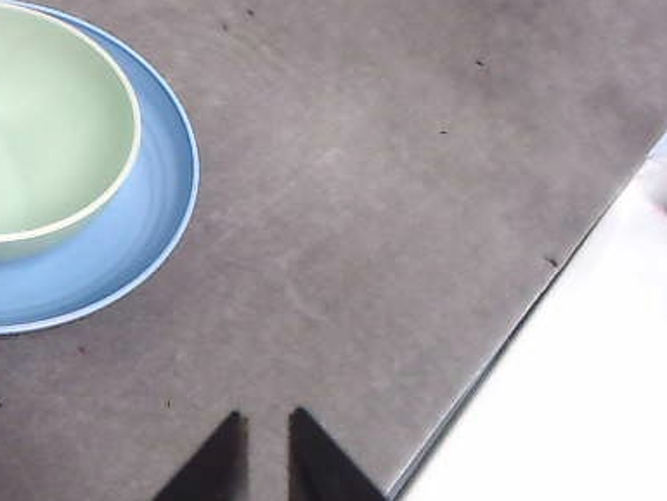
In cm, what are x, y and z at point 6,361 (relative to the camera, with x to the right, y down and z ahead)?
(-14.6, 5.0, 34.2)

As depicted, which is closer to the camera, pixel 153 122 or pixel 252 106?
pixel 153 122

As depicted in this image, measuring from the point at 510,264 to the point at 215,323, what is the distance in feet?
0.603

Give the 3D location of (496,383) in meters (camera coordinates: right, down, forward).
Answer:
(0.086, 0.071, 0.426)

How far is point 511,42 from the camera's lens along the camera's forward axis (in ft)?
1.918

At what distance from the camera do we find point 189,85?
460 millimetres

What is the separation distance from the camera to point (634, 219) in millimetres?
527

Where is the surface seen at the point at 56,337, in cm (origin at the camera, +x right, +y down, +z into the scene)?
(-12.8, 4.0, 35.6)

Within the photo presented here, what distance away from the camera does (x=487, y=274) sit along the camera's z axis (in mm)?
461

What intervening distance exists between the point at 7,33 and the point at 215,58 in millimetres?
131

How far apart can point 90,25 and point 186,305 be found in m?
0.193

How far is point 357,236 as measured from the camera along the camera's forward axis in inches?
17.46

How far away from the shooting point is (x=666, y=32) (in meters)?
0.657

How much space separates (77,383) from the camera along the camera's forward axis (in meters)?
0.348

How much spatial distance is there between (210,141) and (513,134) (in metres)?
0.209

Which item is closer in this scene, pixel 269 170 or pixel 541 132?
pixel 269 170

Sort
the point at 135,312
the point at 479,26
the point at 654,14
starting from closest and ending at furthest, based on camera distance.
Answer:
the point at 135,312
the point at 479,26
the point at 654,14

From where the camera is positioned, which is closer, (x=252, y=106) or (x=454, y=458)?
(x=454, y=458)

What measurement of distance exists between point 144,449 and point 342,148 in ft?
0.716

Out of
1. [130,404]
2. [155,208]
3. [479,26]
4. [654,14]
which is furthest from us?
[654,14]

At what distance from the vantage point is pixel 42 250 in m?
0.357

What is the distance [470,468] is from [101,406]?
181 mm

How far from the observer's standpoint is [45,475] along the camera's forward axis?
323 millimetres
